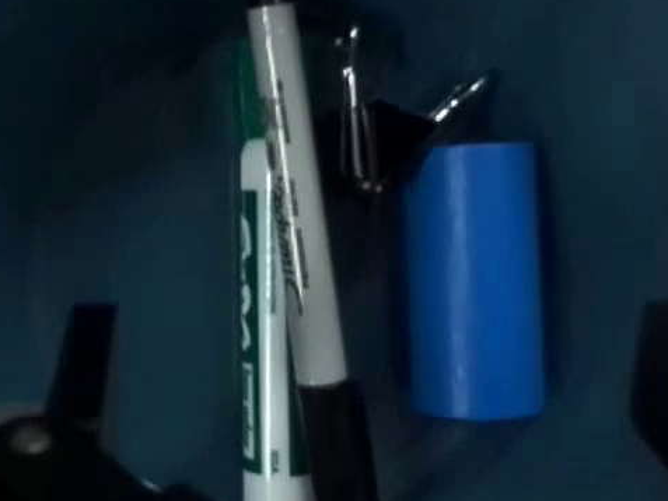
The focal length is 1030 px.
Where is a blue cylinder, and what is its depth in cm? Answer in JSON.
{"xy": [469, 199], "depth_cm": 20.4}
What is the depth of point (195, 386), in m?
0.234
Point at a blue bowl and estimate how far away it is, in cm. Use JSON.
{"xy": [46, 202], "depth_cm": 22.1}
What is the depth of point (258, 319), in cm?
14.6
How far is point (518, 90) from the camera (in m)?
0.213
